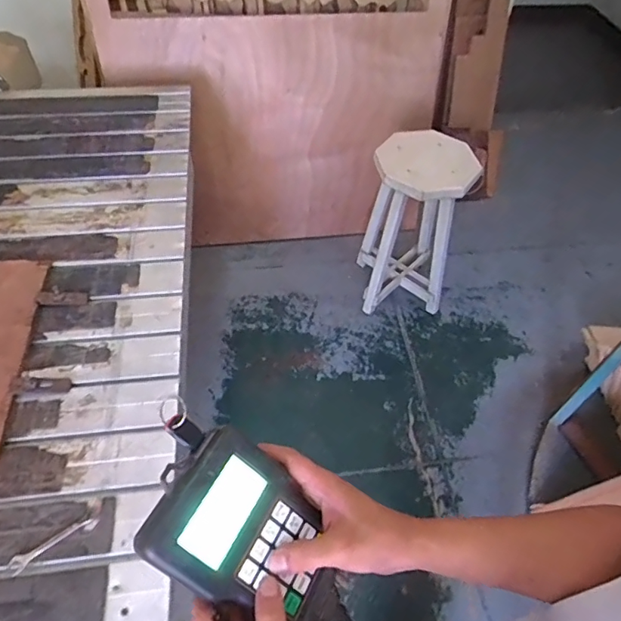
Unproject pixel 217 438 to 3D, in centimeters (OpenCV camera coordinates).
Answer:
(-7.3, 10.0, 37.9)

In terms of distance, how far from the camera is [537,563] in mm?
407

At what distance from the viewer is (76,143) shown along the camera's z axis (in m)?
1.344

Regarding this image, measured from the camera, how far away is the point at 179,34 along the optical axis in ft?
5.322

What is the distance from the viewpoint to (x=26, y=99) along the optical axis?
4.727 ft

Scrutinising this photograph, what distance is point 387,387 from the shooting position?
1.757 meters

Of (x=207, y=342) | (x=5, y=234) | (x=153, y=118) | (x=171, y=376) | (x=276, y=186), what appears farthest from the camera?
(x=276, y=186)

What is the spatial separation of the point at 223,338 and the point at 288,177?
0.736 meters

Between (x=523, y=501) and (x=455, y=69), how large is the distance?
1886mm

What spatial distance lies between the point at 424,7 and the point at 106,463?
5.836 ft

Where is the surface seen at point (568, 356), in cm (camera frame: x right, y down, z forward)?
(97.0, 17.2, 183.2)

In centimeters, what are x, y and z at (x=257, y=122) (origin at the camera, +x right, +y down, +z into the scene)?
(-20.3, -72.6, 188.3)

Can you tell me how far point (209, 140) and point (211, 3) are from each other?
0.477 m

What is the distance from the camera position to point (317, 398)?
1.727m

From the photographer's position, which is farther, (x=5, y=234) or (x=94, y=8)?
(x=94, y=8)

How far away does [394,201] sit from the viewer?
160.6 cm

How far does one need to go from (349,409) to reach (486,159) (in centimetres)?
138.9

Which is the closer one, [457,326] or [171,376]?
[171,376]

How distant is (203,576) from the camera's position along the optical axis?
345 mm

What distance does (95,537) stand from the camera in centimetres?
73.7

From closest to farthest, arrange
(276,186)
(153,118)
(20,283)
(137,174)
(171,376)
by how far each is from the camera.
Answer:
1. (171,376)
2. (20,283)
3. (137,174)
4. (153,118)
5. (276,186)

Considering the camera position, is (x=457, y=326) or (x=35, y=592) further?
(x=457, y=326)

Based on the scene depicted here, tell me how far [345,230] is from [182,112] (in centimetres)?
95.3
